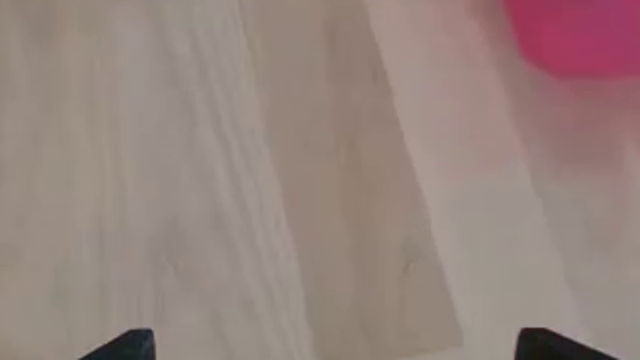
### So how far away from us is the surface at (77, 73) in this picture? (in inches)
7.2 inches

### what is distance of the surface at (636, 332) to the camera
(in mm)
217 millimetres

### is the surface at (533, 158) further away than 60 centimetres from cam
no

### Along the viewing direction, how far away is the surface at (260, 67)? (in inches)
8.1 inches

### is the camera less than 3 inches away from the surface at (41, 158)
no

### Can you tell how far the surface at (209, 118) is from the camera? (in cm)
19.2 centimetres

